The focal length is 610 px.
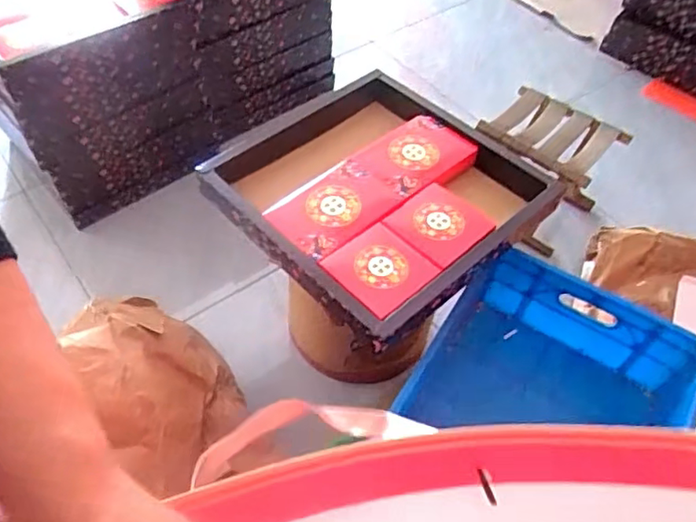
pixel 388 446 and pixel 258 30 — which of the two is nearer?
pixel 388 446

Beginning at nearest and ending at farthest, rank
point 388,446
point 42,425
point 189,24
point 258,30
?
1. point 42,425
2. point 388,446
3. point 189,24
4. point 258,30

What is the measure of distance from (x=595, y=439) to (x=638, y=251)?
1260 mm

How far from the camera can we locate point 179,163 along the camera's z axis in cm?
160.8

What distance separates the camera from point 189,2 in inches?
49.46

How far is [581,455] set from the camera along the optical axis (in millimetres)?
361

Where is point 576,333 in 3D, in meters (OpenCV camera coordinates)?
(0.380, 0.122, 1.046)

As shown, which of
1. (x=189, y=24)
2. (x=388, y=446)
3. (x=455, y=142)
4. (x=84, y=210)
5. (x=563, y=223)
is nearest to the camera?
(x=388, y=446)

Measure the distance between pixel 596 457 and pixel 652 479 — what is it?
0.112 ft

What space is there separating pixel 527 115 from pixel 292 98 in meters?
0.709

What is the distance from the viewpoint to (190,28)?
129.7 cm

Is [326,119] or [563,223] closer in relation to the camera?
[326,119]

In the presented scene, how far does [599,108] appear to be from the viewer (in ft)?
6.907

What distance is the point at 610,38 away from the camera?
2131 mm

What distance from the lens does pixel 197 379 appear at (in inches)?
40.58

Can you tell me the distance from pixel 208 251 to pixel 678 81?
5.492 ft

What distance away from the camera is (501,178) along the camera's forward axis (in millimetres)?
1115

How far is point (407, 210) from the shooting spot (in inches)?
38.68

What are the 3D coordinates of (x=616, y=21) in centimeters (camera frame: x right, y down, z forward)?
(89.8, -80.4, 210.4)

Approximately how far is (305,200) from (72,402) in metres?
0.755

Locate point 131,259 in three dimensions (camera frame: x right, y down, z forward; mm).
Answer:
(-538, -3, 1471)

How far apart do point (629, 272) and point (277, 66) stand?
3.554 feet
